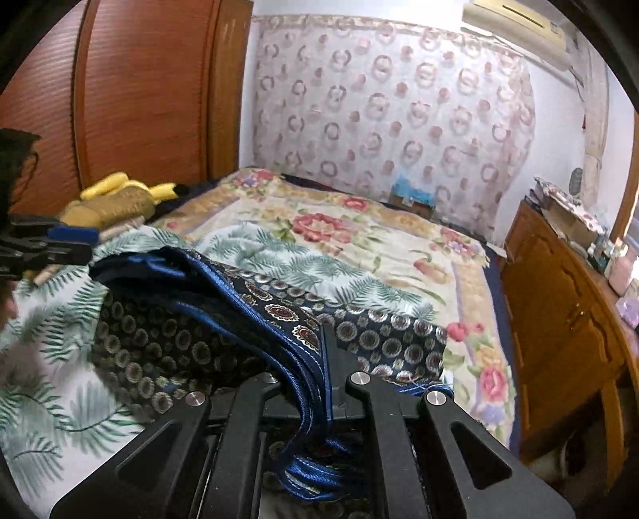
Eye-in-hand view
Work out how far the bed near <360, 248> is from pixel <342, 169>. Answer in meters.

around 1.158 meters

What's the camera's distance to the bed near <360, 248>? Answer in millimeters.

around 897 millimeters

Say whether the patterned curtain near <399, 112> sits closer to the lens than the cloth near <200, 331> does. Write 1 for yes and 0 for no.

0

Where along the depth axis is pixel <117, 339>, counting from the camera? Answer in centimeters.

around 14.0 centimeters

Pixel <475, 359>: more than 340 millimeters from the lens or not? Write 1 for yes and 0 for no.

1

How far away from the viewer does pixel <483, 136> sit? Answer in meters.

around 1.231 meters

